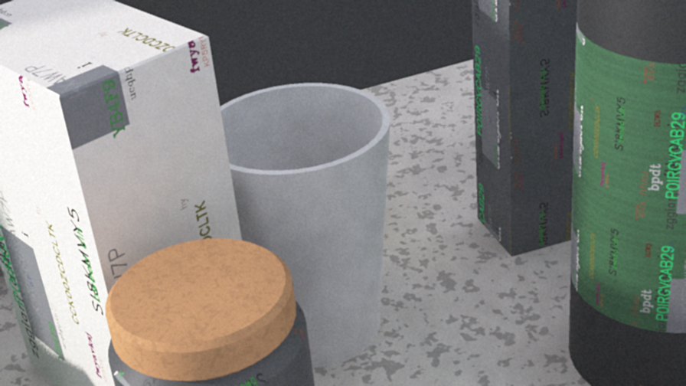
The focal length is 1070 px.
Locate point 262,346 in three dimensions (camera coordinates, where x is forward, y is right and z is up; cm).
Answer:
(33.4, -2.5, -4.8)

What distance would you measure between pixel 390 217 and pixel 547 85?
12.3cm

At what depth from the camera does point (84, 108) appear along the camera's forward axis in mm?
348

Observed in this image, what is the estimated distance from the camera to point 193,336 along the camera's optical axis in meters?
0.328

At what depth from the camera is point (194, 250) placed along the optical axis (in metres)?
0.369

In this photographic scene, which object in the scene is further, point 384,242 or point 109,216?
point 384,242

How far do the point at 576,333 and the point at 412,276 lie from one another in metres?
0.100

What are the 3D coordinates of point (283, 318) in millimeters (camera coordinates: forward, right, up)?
(341, -19, -40)

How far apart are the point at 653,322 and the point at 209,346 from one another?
0.576 ft

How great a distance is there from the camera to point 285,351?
1.133ft

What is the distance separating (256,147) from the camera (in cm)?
47.3

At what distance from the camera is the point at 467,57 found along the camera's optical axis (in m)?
0.998

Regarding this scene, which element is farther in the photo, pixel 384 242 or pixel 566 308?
pixel 384 242

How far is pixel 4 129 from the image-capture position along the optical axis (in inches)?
15.24

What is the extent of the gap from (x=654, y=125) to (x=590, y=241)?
62 mm

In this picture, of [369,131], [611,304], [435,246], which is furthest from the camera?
[435,246]

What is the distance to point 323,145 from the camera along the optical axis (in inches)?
18.80
